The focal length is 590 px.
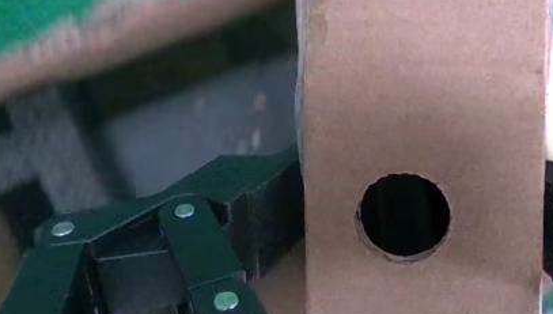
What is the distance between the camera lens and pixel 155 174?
60.7 centimetres

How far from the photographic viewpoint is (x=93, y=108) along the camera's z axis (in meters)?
0.582

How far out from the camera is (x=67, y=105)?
22.27 inches

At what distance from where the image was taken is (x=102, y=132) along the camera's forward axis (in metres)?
0.589

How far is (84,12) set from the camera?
21.86 inches

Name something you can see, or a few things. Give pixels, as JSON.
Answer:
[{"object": "box", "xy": [420, 37]}]

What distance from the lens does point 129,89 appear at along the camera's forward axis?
592 millimetres

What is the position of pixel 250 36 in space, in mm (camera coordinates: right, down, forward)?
(-24, -122, 602)

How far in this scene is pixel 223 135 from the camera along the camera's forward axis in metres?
0.611

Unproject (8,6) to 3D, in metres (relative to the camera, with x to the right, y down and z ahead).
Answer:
(-0.230, -0.133, 0.546)

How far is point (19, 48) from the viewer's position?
0.553 metres
